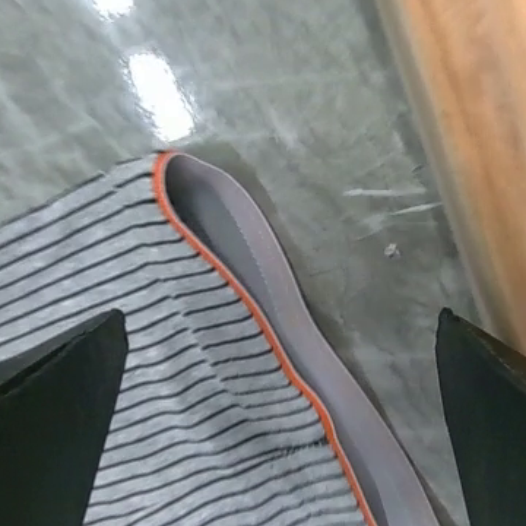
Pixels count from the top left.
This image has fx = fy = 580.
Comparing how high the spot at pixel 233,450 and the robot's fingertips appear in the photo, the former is lower.
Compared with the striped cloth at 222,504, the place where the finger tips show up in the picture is higher.
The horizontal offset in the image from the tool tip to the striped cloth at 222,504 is 0.9 in to the left.
